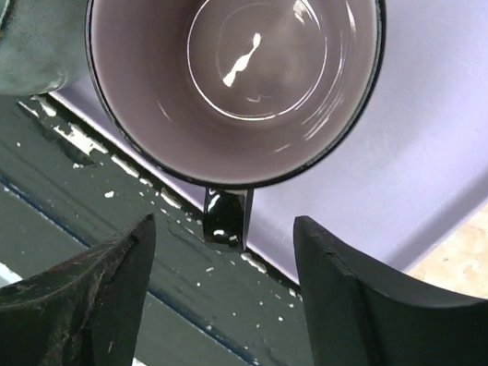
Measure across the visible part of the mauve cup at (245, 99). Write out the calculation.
Actual span: about 8.1 cm
Opposite edges: (101, 99), (367, 99)
Span in the image = 367 - 101 = 266 px
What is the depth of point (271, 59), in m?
0.176
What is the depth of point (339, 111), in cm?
11.1
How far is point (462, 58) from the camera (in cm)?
17.3
